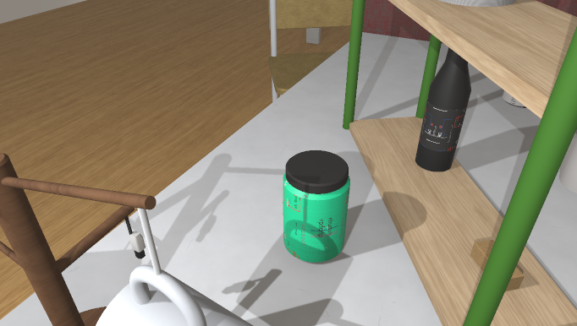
1. Compare the depth of the jar at (315, 205) and the bottle at (444, 114); which is closer to the camera?
jar
2. Depth-wise, which is further back, the point at (62, 311) or the point at (356, 306)?
point at (356, 306)
3. Estimate the camera's range to the point at (421, 230). In inches, please. Just the number.
23.3
4. Guess how far the point at (458, 7) is from the lens. In inches, please. Just the number.
19.6
5. What's the camera depth reading for the point at (348, 142), in inches? Just the number.
32.2
